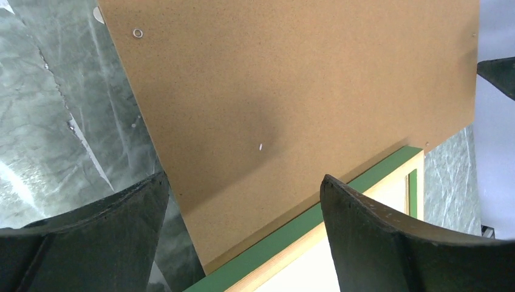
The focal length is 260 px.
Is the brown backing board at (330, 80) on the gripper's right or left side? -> Right
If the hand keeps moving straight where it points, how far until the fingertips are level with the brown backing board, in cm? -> ~10.3 cm
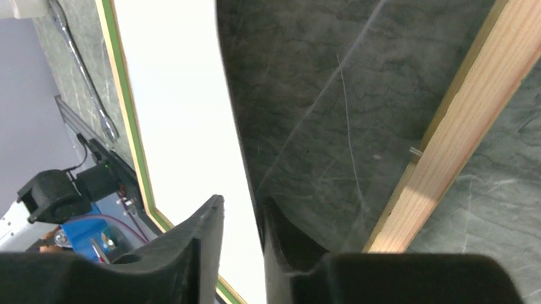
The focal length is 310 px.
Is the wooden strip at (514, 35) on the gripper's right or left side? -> Right
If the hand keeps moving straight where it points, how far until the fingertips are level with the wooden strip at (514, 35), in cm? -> ~0.8 cm
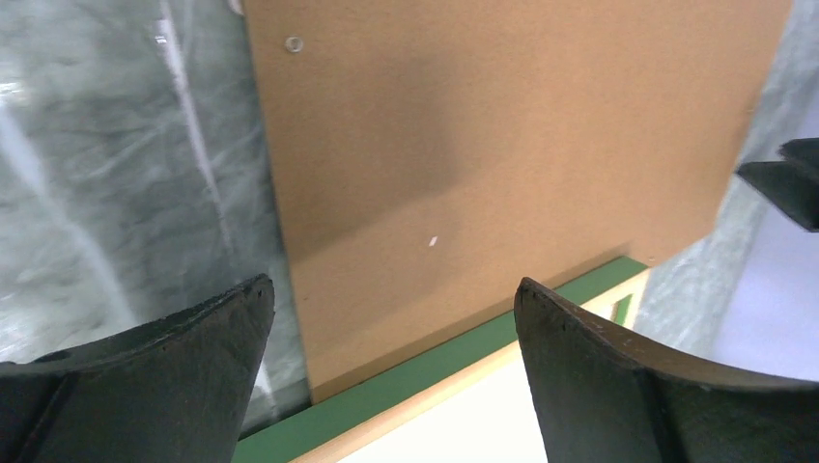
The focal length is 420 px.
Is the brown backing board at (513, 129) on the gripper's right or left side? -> Right
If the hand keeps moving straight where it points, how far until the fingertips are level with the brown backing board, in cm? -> ~7.8 cm
